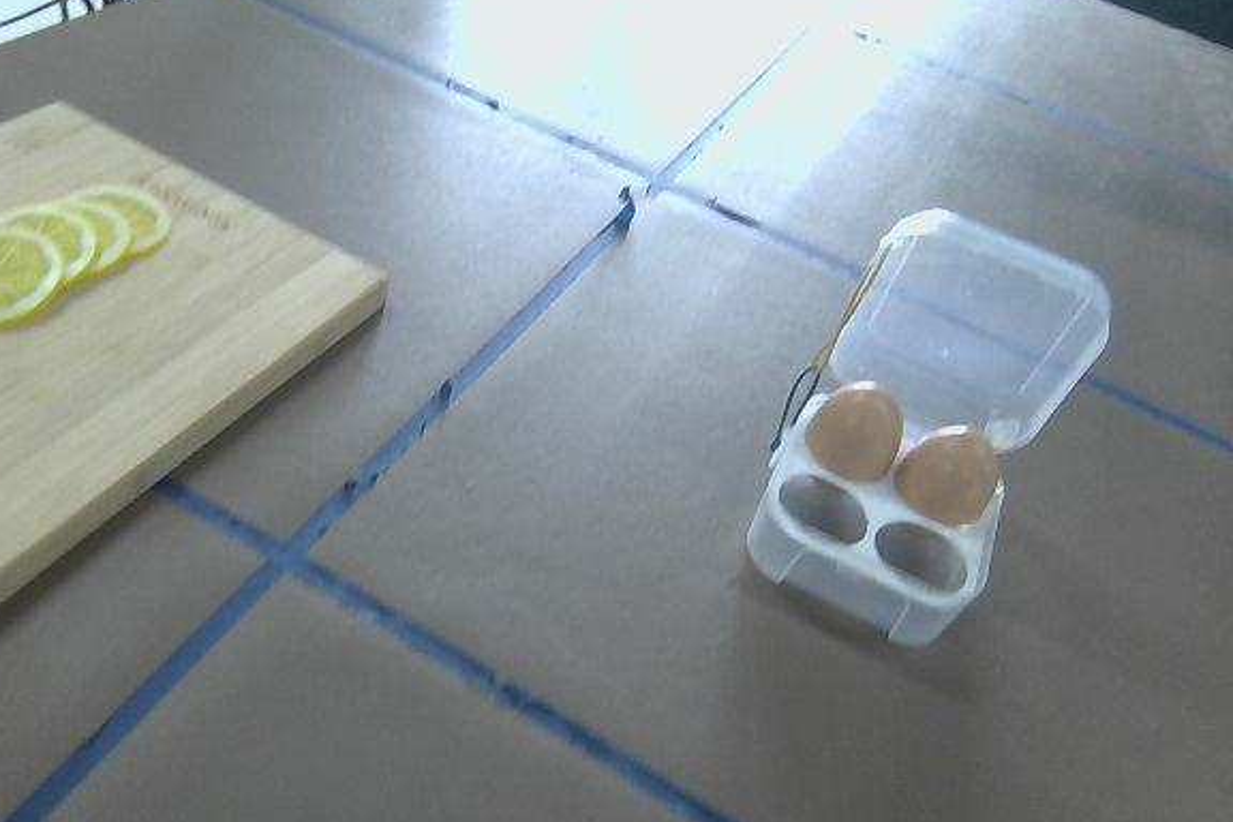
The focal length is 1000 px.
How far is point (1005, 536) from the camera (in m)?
0.499
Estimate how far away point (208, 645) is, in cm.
39.8
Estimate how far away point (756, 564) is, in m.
0.462
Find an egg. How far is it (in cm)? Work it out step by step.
Position in the image: (855, 429)
Edge pixels: (835, 473), (879, 385)
Apparent size = √((879 - 835)² + (473 - 385)²) = 98 px
Actual size ≈ 4.3 cm
Distance = focal length × actual size / apparent size = 1000 × 4.3 / 98 = 43.9 cm
